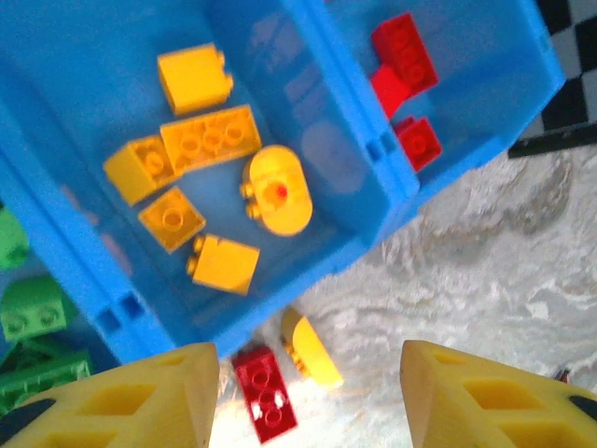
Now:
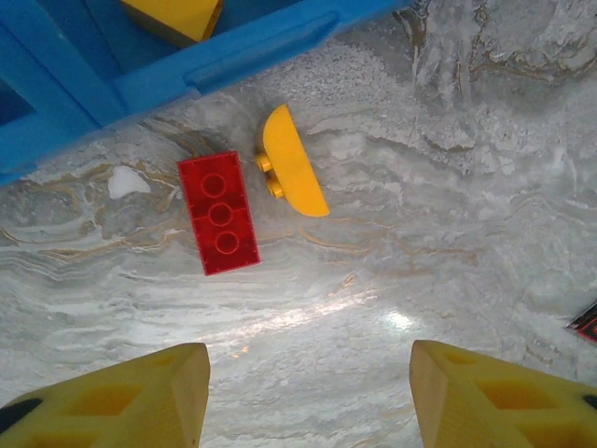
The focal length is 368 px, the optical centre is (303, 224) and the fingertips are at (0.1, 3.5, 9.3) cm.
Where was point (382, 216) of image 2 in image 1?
[377, 362]
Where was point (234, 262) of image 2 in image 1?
[280, 430]
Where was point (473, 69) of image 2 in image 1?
[424, 245]
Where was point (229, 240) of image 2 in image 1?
[275, 415]
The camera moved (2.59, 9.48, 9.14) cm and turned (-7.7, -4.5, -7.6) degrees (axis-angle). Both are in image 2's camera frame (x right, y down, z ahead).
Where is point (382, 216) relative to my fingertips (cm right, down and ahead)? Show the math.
Same point in image 1: (377, 362)
Lens distortion: small
Without the rotation = (377, 362) rotated by (7.7, 4.5, 7.6) degrees = (388, 320)
Disparity in y = 320 − 216 = 104 px
Pixels from centre = 320 − 224 = 96 px
Depth = (focal length × move down − pixels from centre × move ahead) ÷ disparity = (368 × 9.48 − 96 × 9.14) ÷ 104 = (3488.64 − 877.44) ÷ 104 = 2611.2 ÷ 104 = 25.1 cm
Right of the camera = (x − centre x) × depth ÷ focal length = (382 − 303) × 25.1 ÷ 368 = 5.4 cm
Down from the camera = (y − centre y) × depth ÷ focal length = (216 − 224) × 25.1 ÷ 368 = -0.5 cm
Offset = (right, down, depth) − fingertips = (5.4, -0.5, 25.1) − (0.1, 3.5, 9.3) = (5.3, -4.0, 15.8) cm
Would the fingertips close on that exact spot? no
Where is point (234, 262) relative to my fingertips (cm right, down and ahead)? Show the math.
Same point in image 1: (280, 430)
Lens distortion: small
Without the rotation = (280, 430) rotated by (7.7, 4.5, 7.6) degrees = (287, 366)
Disparity in y = 366 − 262 = 104 px
Pixels from centre = 366 − 224 = 142 px
Depth = (focal length × move down − pixels from centre × move ahead) ÷ disparity = (368 × 9.48 − 142 × 9.14) ÷ 104 = (3488.64 − 1297.88) ÷ 104 = 2190.76 ÷ 104 = 21.1 cm
Right of the camera = (x − centre x) × depth ÷ focal length = (234 − 303) × 21.1 ÷ 368 = -4.0 cm
Down from the camera = (y − centre y) × depth ÷ focal length = (262 − 224) × 21.1 ÷ 368 = 2.2 cm
Offset = (right, down, depth) − fingertips = (-4.0, 2.2, 21.1) − (0.1, 3.5, 9.3) = (-4.1, -1.3, 11.8) cm
Would the fingertips close on that exact spot? no
